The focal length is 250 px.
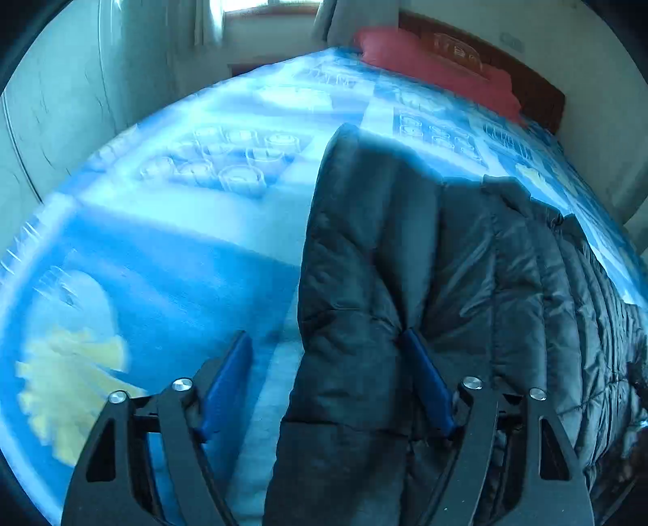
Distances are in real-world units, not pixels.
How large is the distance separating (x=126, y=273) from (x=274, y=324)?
0.096m

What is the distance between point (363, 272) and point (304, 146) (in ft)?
0.507

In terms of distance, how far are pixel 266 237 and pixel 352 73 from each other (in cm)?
64.3

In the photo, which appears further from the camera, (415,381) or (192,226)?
(192,226)

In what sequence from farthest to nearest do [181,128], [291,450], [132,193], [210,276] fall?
[181,128] > [132,193] > [210,276] > [291,450]

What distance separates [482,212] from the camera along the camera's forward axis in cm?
15.2

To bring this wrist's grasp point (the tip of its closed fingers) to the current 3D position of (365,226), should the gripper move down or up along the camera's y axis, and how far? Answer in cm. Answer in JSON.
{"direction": "up", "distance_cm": 5.7}

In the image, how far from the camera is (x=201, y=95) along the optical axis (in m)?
0.295

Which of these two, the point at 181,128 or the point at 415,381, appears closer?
the point at 415,381

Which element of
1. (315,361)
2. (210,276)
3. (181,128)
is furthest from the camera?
(181,128)

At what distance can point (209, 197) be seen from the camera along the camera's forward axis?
153 mm

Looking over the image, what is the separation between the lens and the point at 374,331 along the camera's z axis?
104 mm

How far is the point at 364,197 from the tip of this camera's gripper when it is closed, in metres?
0.078

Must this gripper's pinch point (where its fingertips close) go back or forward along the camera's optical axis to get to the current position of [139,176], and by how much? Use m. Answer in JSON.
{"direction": "forward", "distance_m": 0.029}

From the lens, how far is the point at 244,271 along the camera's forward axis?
124 mm

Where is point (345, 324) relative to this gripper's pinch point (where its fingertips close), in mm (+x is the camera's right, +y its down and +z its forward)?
(8, -11, -29)

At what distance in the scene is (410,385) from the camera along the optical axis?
95mm

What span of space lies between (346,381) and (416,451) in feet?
0.149

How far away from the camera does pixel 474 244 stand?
0.135 metres

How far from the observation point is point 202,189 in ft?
0.515

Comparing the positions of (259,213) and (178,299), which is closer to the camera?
(178,299)

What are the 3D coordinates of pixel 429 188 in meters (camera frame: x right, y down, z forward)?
(0.071, -0.056, 0.154)

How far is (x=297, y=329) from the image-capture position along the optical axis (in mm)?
111

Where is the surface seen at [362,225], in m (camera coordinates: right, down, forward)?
(0.019, -0.023, 0.126)

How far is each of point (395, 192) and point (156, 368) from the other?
0.160m

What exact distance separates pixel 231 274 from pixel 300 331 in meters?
0.047

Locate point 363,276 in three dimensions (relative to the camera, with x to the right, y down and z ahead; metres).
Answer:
(0.017, 0.003, 0.115)
